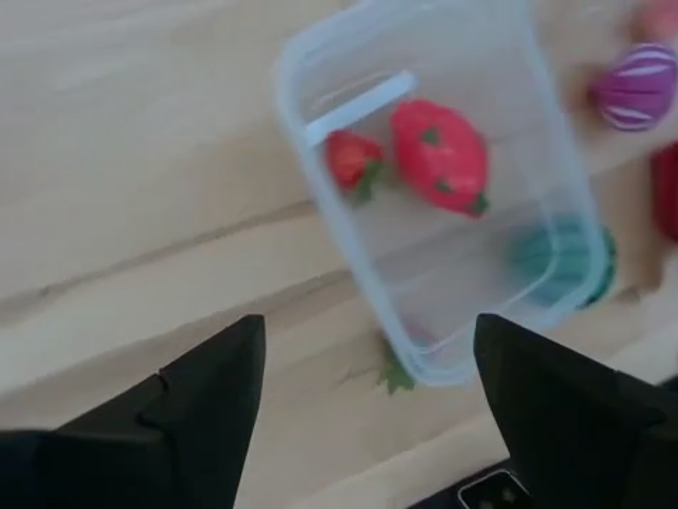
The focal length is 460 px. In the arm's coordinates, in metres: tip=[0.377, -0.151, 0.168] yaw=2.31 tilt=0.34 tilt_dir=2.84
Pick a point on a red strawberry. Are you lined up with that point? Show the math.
Red strawberry: at (439, 147)
Where the gripper would land: (266, 242)
Gap right in the image: about 0.085 m
Gap up in the image: about 0.052 m
Image right, in the arm's axes = (cos(yaw), sin(yaw)) = (cos(2.31), sin(2.31)) = (-0.674, 0.739)
Image up, in the arm's axes = (-sin(yaw), cos(yaw)) = (-0.739, -0.674)
Move = gap right * image right + gap up * image up = 0.085 * (-0.674, 0.739) + 0.052 * (-0.739, -0.674) = (-0.096, 0.028) m
Target = tip + move = (0.377, -0.151) + (-0.096, 0.028) = (0.281, -0.123) m
Distance to move = sqrt((-0.096)^2 + 0.028^2) = 0.100 m
Lined up (within 0.02 m)? 0.100 >= 0.02, so no
